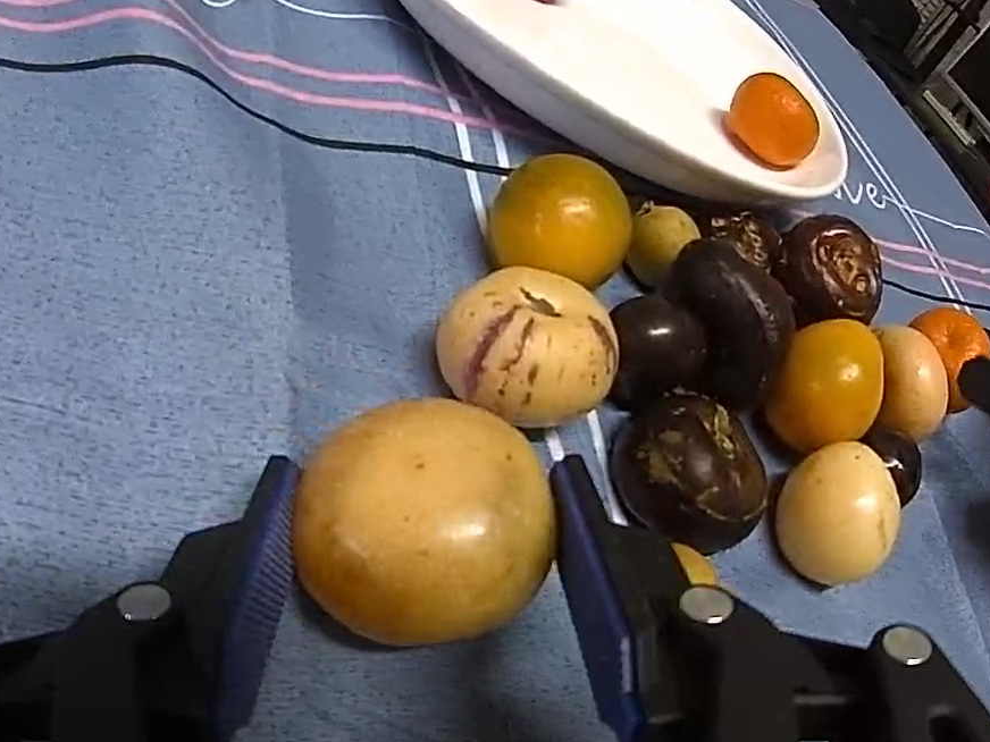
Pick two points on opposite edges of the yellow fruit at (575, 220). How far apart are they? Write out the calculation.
Actual span ≈ 3.7 cm
Edges: (494, 201), (630, 233)
Span in the image = √((630 − 494)² + (233 − 201)²) = 140 px
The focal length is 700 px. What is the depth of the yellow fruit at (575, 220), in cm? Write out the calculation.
Depth = focal length × actual span ÷ span in the image = 700 × 3.7 ÷ 140 = 18.5 cm
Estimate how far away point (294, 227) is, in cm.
17.0
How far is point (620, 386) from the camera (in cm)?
17.0
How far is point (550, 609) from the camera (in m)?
0.132
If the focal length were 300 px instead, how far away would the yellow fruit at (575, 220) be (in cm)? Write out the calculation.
Depth = focal length × actual span ÷ span in the image = 300 × 3.7 ÷ 140 = 7.9 cm
